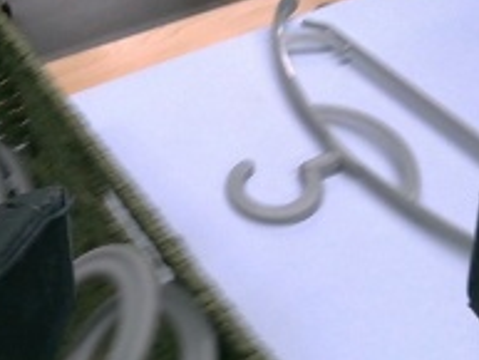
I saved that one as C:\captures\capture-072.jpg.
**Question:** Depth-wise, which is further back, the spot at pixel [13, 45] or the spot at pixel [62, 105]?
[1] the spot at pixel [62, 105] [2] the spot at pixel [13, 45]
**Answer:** 2

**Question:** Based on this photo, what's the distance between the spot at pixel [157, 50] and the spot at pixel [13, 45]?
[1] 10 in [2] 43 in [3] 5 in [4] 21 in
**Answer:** 1

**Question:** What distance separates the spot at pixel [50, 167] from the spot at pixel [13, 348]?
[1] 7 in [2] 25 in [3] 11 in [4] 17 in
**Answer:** 3

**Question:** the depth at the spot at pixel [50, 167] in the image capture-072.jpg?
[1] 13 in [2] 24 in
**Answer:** 1

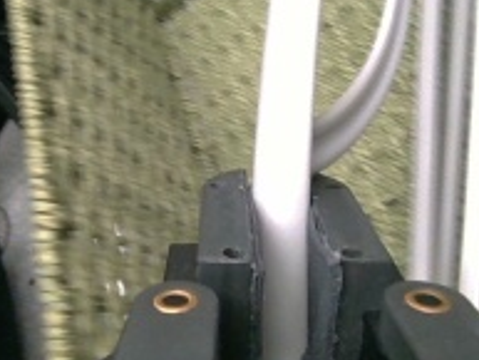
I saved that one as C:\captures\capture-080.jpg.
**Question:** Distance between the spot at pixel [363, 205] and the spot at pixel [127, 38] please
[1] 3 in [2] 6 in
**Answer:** 2

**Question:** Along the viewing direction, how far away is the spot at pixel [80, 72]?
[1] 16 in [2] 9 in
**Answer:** 2

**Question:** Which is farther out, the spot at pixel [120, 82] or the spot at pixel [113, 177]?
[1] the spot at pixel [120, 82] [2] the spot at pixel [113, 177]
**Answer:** 1

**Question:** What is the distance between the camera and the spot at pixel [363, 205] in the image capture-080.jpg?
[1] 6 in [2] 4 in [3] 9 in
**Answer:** 3

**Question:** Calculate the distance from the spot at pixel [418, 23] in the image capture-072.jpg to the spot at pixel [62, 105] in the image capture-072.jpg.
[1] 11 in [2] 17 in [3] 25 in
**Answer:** 2

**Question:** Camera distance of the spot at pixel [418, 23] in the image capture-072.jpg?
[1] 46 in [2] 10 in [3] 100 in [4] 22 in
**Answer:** 4

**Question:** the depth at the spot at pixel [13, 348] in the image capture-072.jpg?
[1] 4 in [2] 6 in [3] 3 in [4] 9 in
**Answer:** 3

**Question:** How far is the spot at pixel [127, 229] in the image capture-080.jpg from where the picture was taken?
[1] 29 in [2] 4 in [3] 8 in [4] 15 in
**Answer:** 3

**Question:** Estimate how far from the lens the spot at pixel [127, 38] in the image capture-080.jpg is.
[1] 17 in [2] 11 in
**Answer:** 2

